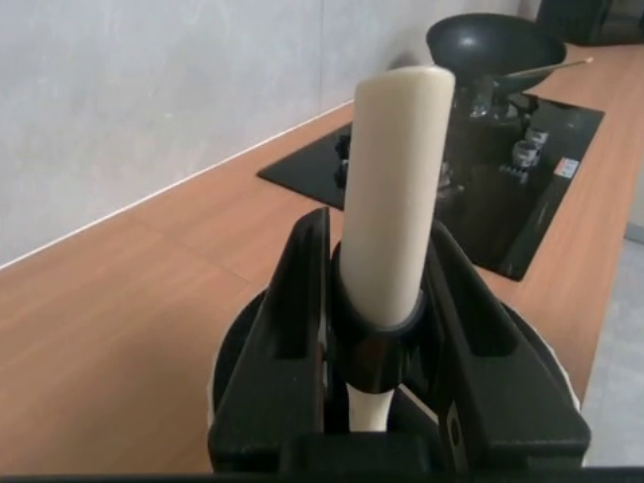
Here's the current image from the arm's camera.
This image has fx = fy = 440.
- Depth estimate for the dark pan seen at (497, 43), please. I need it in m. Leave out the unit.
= 0.920
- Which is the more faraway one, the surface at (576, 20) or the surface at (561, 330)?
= surface at (576, 20)
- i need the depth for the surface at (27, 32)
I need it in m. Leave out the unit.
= 0.464
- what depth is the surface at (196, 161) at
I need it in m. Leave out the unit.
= 0.714
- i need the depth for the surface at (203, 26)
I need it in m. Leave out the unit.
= 0.615
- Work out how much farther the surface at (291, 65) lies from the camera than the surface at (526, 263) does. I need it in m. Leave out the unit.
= 0.227
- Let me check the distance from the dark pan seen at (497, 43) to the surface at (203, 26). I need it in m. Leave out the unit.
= 0.635
